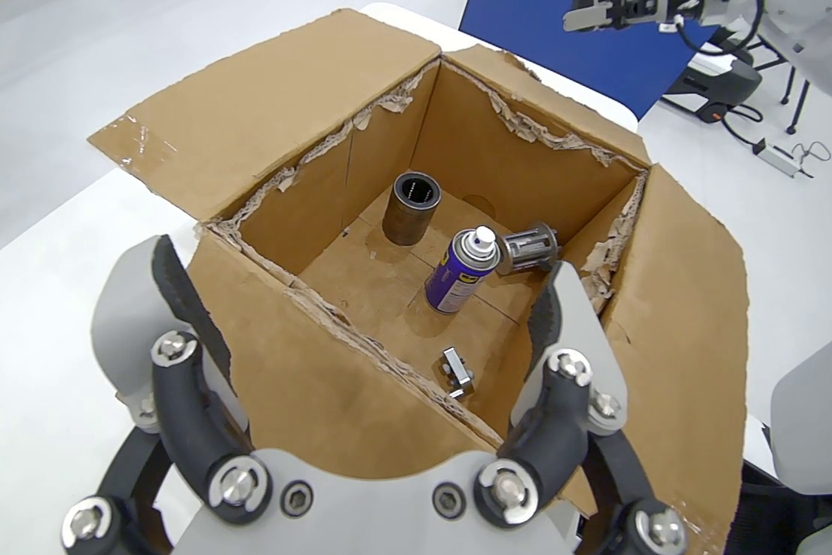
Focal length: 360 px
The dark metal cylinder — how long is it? Approx. 85 mm.
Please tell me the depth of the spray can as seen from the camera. Approx. 314 mm.
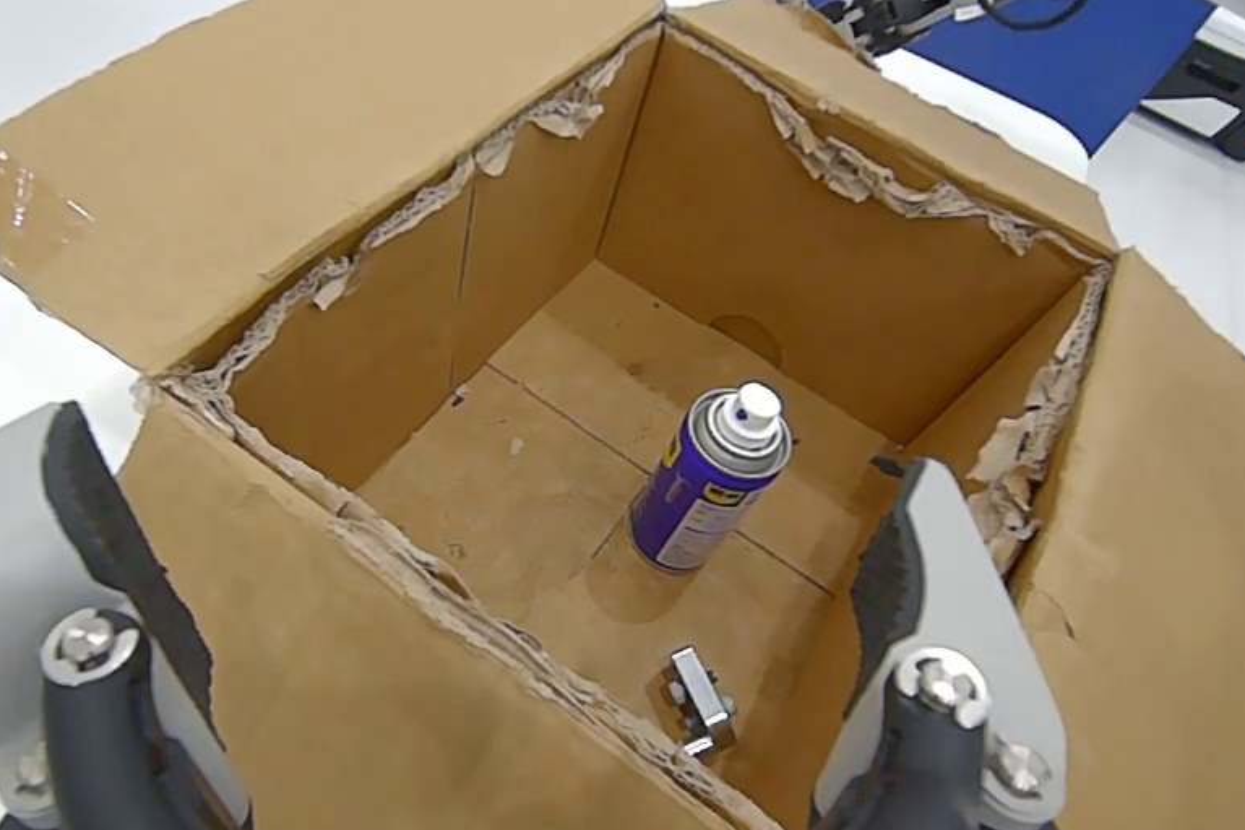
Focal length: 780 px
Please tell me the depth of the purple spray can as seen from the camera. Approx. 320 mm.
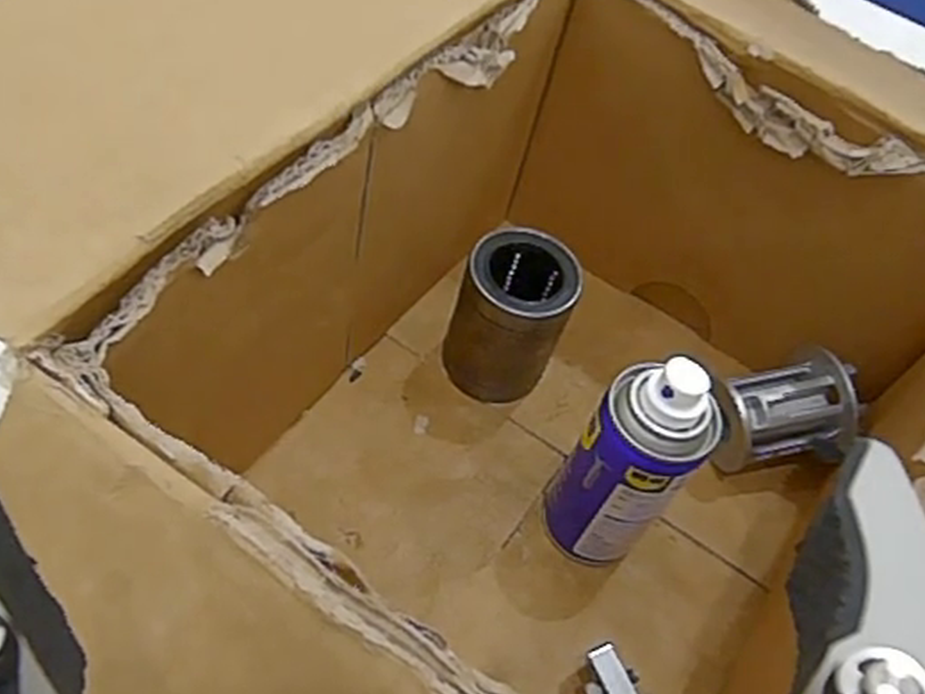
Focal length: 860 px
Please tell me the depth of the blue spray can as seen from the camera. Approx. 316 mm.
